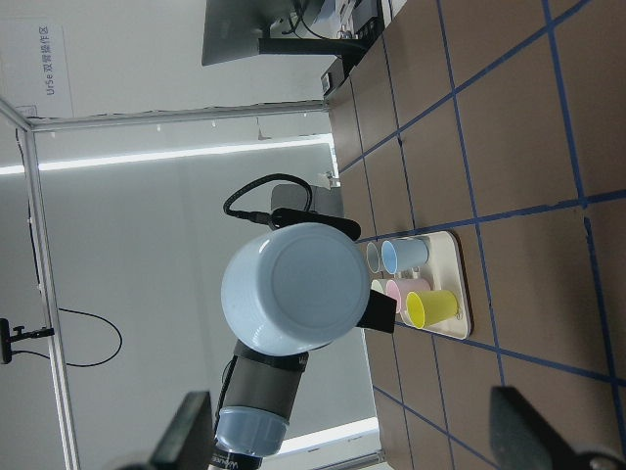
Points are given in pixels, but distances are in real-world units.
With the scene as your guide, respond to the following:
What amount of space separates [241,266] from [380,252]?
0.900 metres

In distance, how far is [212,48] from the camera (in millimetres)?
1284

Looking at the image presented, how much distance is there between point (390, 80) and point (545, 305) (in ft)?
2.075

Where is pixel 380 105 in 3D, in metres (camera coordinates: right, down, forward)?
(0.166, -0.327, 1.147)

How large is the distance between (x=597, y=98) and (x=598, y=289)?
24.4cm

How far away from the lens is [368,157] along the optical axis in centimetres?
126.9

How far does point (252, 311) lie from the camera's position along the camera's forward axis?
275 mm

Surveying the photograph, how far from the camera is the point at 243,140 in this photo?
159.0 centimetres

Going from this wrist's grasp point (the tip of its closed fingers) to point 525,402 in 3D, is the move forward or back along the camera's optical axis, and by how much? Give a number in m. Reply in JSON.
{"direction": "back", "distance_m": 0.028}

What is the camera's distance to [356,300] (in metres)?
0.272

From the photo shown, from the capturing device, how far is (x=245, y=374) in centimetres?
43.6

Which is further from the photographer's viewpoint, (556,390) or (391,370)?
(391,370)

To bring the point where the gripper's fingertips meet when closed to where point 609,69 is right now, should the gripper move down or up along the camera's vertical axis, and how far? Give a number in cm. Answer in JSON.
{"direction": "up", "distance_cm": 25.4}

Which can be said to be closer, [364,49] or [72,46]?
[364,49]

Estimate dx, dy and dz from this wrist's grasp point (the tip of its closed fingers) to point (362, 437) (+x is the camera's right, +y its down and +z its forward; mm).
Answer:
(149, 628, 1385)

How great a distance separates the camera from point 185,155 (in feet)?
5.078

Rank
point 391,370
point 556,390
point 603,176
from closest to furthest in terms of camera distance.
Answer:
point 603,176 → point 556,390 → point 391,370

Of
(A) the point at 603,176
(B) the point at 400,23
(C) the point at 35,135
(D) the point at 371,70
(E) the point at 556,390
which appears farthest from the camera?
(C) the point at 35,135

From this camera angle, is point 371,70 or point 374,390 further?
point 374,390

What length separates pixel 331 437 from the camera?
5.002ft

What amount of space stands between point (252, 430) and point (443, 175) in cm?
66.3

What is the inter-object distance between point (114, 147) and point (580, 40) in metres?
1.364

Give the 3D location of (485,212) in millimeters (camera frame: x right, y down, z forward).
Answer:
(300, -39, 801)

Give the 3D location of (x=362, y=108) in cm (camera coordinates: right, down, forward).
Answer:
(13.2, -35.3, 126.6)

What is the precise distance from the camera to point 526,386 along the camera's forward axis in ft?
2.502

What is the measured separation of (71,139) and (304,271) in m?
1.471

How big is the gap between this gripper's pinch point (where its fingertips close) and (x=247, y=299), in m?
0.131
